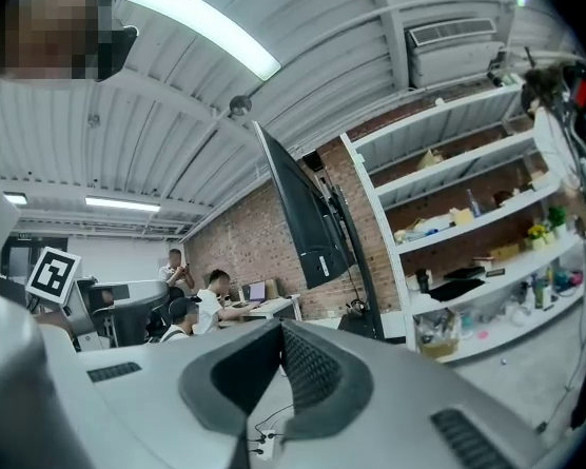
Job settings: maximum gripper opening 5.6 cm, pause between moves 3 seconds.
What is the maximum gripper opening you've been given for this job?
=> 5.6 cm
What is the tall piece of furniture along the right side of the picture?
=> It is a white shelving unit holding assorted items.
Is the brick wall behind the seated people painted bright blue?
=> No, the brick wall is reddish-brown.
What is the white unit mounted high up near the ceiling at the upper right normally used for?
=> It looks like an air conditioner, which is normally used to cool or heat the room.
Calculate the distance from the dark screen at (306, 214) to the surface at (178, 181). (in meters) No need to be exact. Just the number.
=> 2.8
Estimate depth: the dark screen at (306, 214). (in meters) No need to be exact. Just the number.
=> 0.6
